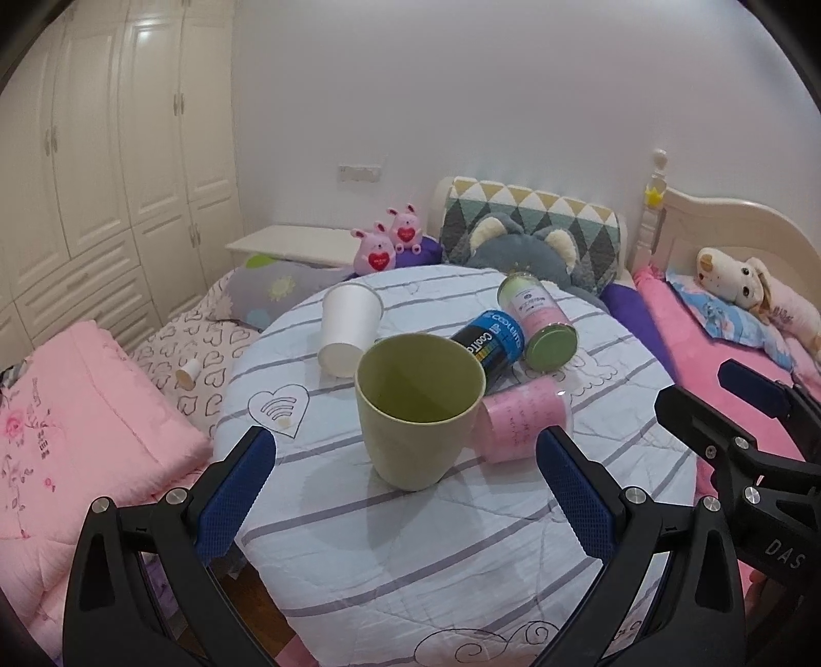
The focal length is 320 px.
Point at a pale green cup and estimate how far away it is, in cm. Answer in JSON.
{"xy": [418, 410], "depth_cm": 24.2}
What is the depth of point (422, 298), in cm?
45.8
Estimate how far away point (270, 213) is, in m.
1.664
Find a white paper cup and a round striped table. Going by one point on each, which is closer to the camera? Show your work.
White paper cup: pixel (346, 328), depth ~ 30.3 cm
Round striped table: pixel (410, 553), depth ~ 17.5 cm
Comparison: 17.5 < 30.3
Answer: round striped table
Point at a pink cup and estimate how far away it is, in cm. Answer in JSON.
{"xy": [523, 418], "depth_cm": 21.7}
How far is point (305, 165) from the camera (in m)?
1.411
